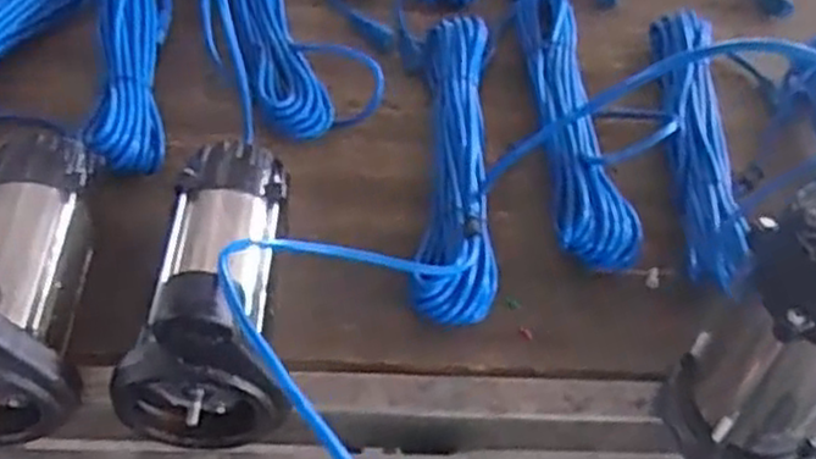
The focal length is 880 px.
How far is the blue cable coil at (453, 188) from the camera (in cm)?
81.2
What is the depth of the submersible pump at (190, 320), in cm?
65.7
